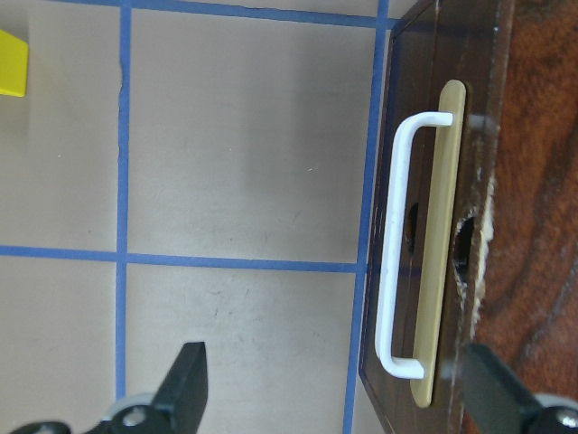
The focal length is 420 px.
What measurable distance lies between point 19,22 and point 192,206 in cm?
22.8

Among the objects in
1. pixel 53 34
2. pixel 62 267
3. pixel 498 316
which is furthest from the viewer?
pixel 62 267

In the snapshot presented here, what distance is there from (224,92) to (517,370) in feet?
1.074

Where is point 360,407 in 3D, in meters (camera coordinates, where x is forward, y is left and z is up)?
(0.461, -0.070, -0.209)

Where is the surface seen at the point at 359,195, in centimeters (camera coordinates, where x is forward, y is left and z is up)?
(42.7, -6.4, 2.1)

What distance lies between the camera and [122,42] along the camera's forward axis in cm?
39.2

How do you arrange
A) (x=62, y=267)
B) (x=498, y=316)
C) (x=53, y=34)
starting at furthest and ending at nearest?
(x=62, y=267), (x=53, y=34), (x=498, y=316)

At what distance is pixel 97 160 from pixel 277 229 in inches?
7.34

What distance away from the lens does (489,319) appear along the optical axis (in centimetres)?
22.4

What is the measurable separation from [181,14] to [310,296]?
30.0cm

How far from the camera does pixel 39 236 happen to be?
0.413m

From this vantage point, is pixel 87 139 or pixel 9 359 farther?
pixel 9 359

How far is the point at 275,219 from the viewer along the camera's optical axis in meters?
0.425

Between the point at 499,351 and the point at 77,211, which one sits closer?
the point at 499,351

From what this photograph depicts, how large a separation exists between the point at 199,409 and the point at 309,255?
0.307 meters

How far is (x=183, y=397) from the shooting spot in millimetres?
113

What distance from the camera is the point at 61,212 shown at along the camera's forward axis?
0.411 meters

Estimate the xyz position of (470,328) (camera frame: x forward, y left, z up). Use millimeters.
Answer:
(226, -94, -60)

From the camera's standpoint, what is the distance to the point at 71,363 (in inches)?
17.10

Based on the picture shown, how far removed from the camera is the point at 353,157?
1.381 feet

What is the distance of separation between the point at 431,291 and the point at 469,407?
13.6cm

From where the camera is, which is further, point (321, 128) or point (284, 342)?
point (284, 342)

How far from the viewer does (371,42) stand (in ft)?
1.330
